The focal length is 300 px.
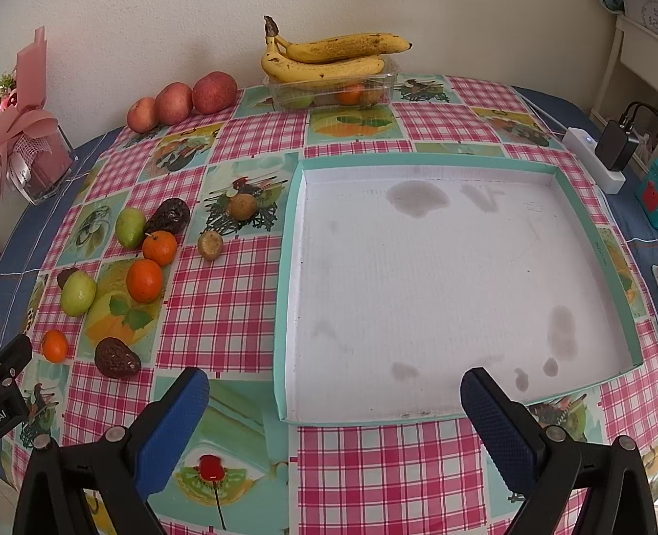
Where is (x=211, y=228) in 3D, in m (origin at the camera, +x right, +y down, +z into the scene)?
(-0.119, -0.041, 0.288)

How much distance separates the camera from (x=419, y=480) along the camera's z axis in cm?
15.1

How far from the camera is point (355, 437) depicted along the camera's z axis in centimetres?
17.4

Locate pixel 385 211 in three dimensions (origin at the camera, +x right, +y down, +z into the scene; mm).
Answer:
(51, -52, 270)

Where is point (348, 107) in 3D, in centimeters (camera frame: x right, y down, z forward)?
(2.7, -23.0, 38.8)

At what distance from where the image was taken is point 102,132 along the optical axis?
51.3cm

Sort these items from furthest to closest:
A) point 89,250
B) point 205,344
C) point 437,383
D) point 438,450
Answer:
point 89,250 → point 205,344 → point 437,383 → point 438,450

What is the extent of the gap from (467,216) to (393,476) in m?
0.23

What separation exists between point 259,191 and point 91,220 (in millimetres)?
271

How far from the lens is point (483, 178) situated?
0.28 metres

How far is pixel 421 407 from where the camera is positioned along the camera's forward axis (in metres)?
0.18

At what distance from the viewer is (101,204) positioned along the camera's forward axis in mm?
347

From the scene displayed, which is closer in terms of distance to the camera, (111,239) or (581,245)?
(581,245)

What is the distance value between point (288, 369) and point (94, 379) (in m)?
0.20

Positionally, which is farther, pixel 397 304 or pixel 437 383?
pixel 397 304

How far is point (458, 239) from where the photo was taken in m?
0.25

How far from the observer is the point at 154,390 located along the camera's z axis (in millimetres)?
199

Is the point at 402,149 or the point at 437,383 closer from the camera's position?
the point at 437,383

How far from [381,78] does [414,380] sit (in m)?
0.36

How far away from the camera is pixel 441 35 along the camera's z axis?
0.39m

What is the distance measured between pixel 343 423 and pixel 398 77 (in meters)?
0.53

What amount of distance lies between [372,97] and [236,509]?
0.47 m

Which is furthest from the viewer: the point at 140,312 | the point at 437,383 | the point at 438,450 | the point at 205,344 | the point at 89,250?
the point at 89,250
